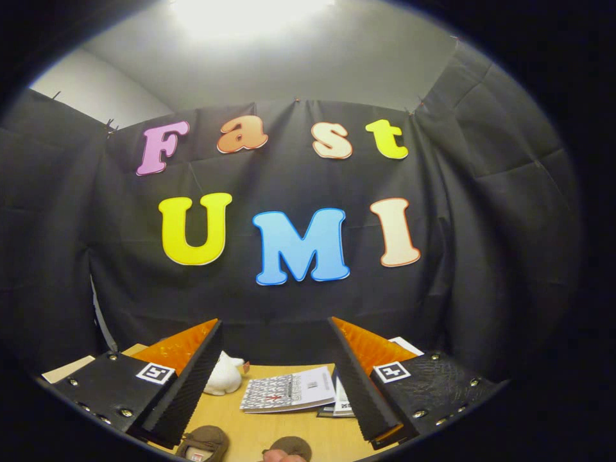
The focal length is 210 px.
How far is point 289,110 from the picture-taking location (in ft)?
2.872

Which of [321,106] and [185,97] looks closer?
[321,106]

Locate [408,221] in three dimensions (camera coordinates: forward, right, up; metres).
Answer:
(0.845, 0.439, 0.049)

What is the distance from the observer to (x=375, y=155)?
0.887 metres

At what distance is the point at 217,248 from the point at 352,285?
549 millimetres

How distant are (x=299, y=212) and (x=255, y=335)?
588 mm

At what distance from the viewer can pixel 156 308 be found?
67.6 cm

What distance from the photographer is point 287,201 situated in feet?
2.660

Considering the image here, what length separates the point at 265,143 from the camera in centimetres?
83.7

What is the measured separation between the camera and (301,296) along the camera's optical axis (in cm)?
76.3

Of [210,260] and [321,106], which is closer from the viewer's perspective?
[210,260]

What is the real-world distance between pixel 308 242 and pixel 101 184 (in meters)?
1.166

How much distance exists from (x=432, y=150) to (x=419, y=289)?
2.423 feet

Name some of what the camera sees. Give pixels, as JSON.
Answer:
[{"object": "wooden table", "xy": [251, 433]}]

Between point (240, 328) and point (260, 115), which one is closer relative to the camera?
point (240, 328)

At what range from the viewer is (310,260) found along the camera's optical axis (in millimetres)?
786

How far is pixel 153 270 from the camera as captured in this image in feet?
2.294

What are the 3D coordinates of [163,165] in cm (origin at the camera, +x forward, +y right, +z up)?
(77.3, -65.7, 36.8)
